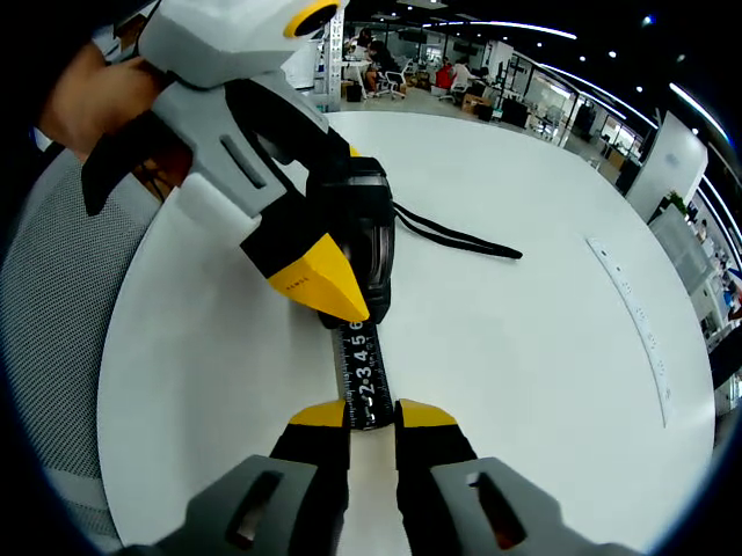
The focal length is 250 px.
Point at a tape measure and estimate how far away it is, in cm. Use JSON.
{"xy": [369, 402], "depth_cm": 11.6}
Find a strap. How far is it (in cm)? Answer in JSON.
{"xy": [457, 240], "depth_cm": 20.0}
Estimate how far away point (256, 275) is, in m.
0.171
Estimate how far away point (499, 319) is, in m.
0.163
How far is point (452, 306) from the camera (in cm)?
16.7
